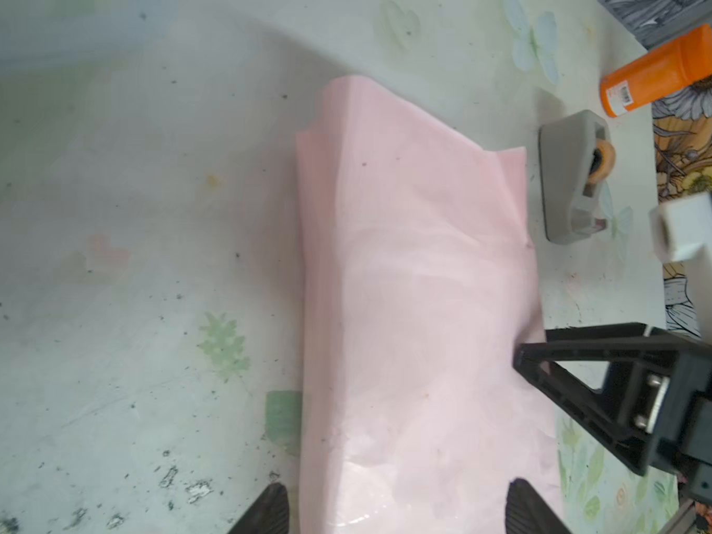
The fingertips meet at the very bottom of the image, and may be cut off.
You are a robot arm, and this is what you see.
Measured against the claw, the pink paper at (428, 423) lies right.
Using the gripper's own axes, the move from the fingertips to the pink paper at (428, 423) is 0.6 inches to the right, 1.5 inches down and 2.6 inches forward.
